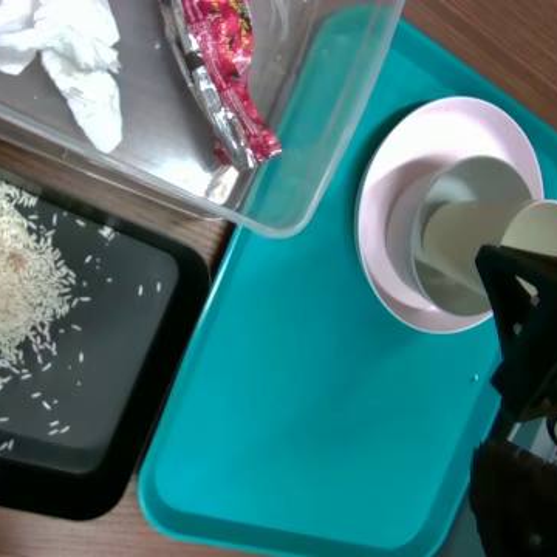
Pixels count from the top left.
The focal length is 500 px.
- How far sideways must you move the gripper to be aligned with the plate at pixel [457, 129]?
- right 17.7cm
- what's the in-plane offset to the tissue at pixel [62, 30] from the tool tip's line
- left 8.9cm and up 7.5cm
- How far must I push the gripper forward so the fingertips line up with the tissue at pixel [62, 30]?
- about 21.7cm
